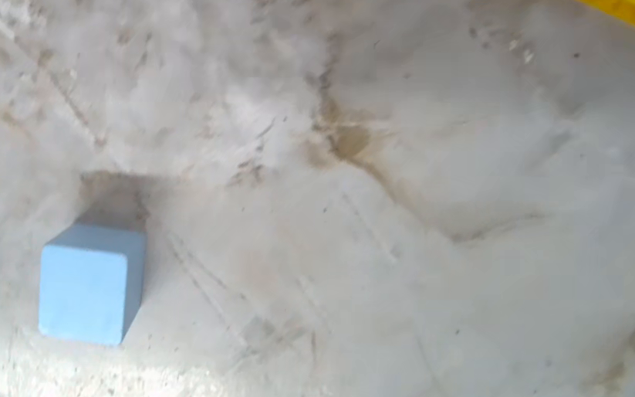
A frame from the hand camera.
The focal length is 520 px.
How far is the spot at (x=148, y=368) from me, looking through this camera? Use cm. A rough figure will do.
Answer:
From the lens, the spot at (x=148, y=368) is about 20 cm away.
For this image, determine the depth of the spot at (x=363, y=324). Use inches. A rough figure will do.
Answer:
The spot at (x=363, y=324) sits 8 in from the camera.
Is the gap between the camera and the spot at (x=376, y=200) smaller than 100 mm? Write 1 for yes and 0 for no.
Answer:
0
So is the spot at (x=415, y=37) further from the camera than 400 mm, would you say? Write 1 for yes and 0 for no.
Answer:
0
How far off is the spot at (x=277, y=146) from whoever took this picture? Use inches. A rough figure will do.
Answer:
The range from the camera to the spot at (x=277, y=146) is 8 in.
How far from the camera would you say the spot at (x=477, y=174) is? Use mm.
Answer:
Seen from the camera, the spot at (x=477, y=174) lies at a depth of 204 mm.
